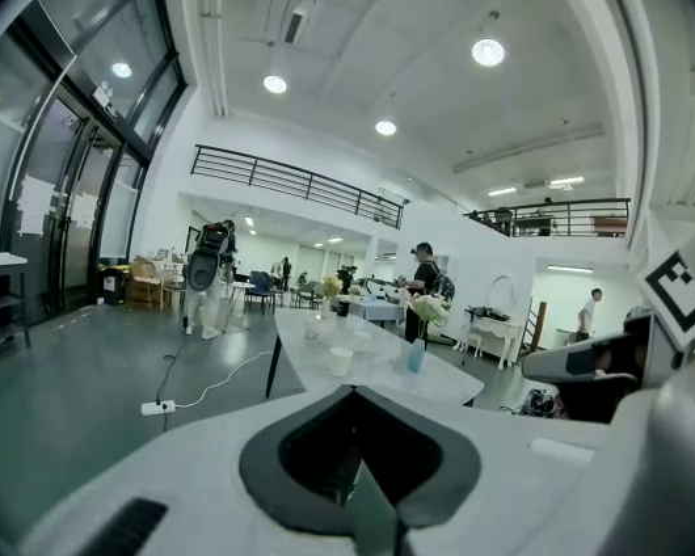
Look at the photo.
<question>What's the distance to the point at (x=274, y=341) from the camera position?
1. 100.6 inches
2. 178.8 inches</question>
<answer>1.</answer>
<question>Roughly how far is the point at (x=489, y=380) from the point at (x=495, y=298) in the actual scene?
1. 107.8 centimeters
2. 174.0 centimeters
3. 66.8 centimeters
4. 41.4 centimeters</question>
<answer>2.</answer>
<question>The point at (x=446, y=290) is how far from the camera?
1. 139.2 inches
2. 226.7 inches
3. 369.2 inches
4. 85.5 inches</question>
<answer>4.</answer>
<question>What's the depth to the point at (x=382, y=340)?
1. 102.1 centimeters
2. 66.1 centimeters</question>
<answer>1.</answer>
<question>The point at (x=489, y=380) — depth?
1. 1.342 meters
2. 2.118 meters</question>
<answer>2.</answer>
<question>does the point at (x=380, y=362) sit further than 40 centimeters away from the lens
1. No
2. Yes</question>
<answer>2.</answer>
